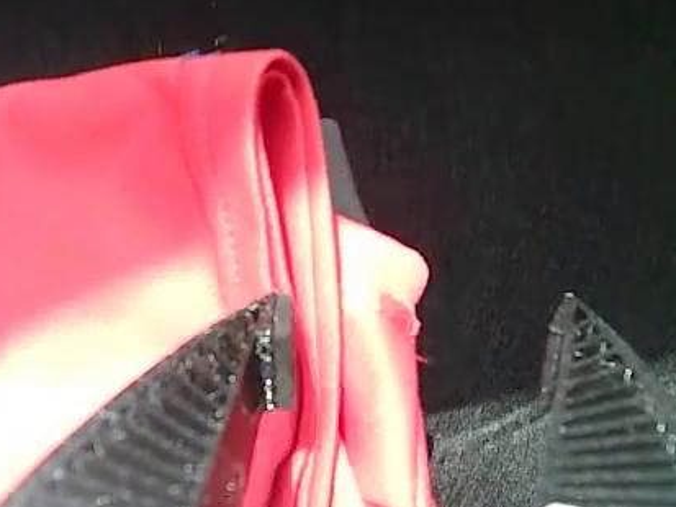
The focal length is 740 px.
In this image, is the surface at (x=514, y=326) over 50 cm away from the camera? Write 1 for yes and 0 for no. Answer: 0
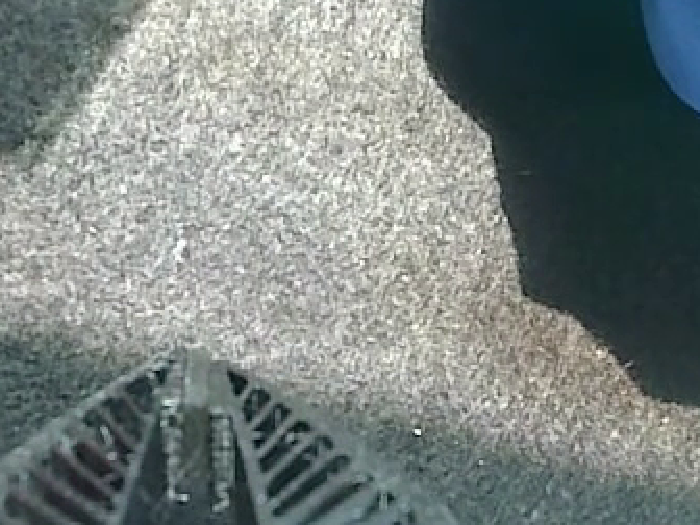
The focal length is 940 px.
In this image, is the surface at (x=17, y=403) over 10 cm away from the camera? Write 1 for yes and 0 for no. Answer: 1
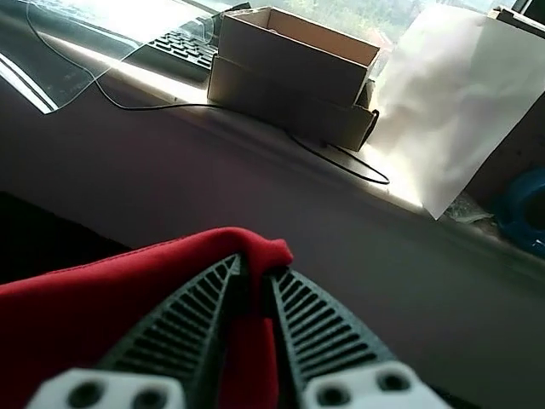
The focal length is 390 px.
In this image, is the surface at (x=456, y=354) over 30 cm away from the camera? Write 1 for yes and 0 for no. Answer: 1
